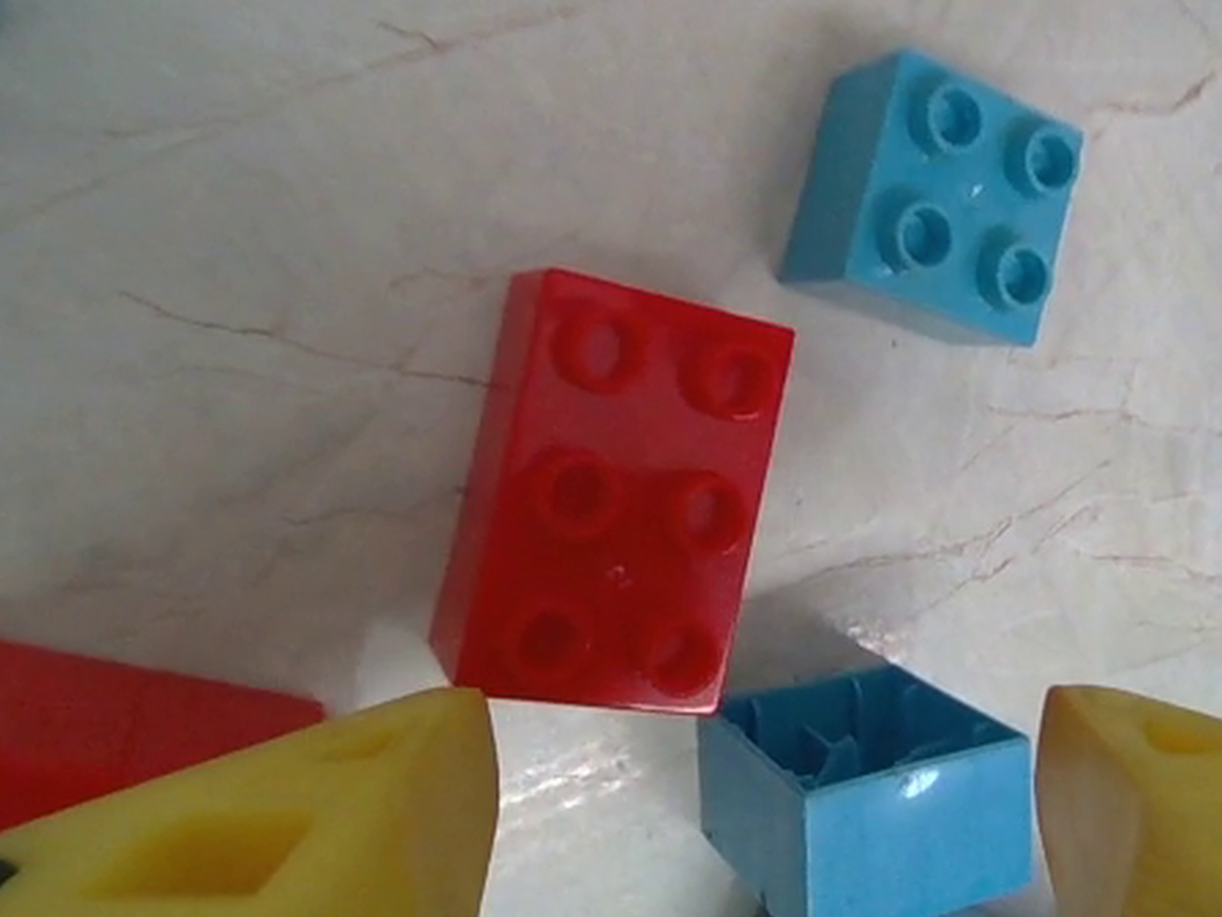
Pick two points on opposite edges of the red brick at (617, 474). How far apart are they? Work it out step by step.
True size ~ 4.7 cm
Edges: (566, 702), (658, 295)
Apparent size = sqrt((658 - 566)**2 + (702 - 295)**2) = 417 px
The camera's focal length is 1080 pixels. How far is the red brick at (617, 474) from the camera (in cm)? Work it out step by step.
Distance = focal length * true size / apparent size = 1080 * 4.7 / 417 = 12.2 cm
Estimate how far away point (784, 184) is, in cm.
15.1
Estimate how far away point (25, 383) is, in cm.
11.3
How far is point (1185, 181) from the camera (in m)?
0.184
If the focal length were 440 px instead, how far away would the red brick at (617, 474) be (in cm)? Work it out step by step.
Distance = focal length * true size / apparent size = 440 * 4.7 / 417 = 5.0 cm
